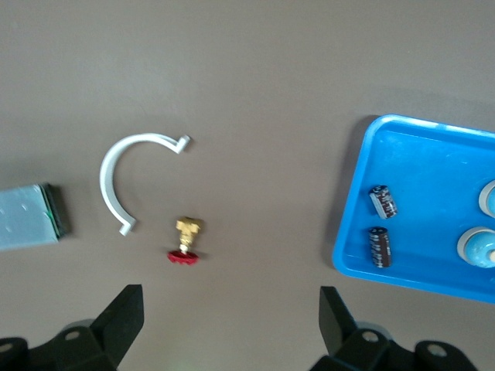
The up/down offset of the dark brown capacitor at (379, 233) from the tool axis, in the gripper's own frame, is 4 cm down.
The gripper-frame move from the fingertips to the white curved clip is 21 cm to the left, 9 cm up and 32 cm forward.
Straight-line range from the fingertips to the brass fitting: 34 cm.
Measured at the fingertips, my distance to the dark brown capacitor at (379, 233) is 38 cm.
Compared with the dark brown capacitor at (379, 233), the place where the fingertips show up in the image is lower.
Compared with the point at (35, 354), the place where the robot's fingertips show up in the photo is higher.
